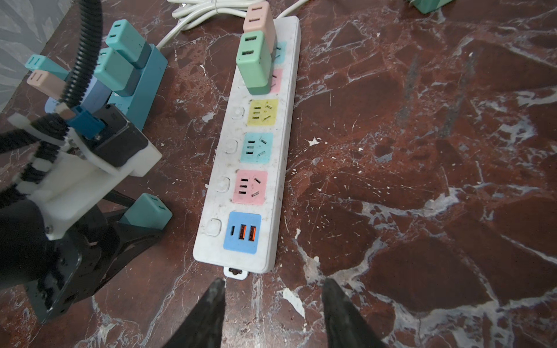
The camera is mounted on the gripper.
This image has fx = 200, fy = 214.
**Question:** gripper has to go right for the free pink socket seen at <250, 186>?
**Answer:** no

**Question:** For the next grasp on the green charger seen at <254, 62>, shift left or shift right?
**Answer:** left

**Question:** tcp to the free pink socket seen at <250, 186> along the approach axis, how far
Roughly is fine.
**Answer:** 11 cm

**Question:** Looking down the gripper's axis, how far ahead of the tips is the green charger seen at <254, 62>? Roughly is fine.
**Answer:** 16 cm

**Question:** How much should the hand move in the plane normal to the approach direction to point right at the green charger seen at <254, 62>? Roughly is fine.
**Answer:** left 1 cm, up 9 cm

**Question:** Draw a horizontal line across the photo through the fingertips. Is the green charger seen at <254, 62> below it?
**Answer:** no

